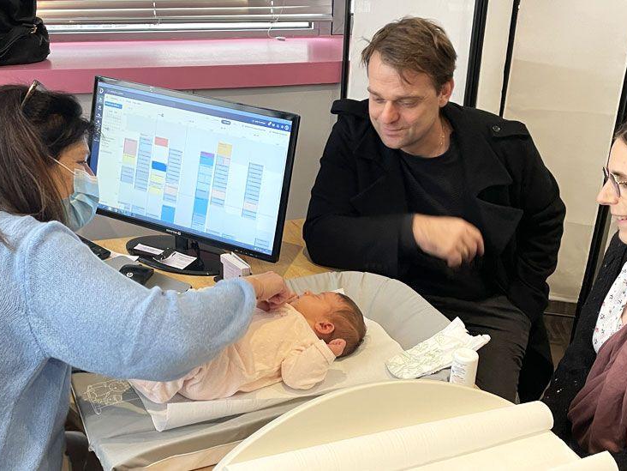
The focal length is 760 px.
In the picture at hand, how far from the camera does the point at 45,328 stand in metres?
1.12

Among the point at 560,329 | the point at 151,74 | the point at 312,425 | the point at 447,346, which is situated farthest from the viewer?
the point at 560,329

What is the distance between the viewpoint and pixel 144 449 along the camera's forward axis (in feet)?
4.06

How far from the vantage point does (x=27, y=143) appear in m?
1.23

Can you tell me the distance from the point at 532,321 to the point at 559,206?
1.10 feet

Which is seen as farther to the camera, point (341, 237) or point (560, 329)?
point (560, 329)

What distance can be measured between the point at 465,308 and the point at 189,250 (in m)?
0.77

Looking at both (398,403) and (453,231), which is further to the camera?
(453,231)

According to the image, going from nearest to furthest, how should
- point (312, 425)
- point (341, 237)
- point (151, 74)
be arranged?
point (312, 425) → point (341, 237) → point (151, 74)

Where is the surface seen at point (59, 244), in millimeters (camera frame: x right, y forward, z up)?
(-369, 1116, -14)

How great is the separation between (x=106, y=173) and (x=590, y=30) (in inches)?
61.9

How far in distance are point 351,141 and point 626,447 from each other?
3.37 ft

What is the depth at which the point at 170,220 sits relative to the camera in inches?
77.8

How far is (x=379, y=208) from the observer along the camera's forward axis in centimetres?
204

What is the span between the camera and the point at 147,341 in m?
1.11

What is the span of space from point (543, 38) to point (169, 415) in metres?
1.82

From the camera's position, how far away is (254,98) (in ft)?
8.23

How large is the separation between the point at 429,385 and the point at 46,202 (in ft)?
2.22

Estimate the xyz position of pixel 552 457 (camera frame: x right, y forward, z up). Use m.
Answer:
(0.34, 1.08, -0.32)

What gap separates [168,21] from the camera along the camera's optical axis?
2.78 m

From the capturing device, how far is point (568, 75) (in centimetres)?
249

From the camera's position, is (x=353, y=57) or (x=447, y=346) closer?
(x=447, y=346)

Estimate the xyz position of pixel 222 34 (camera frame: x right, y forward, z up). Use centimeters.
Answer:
(-34, 285, 75)
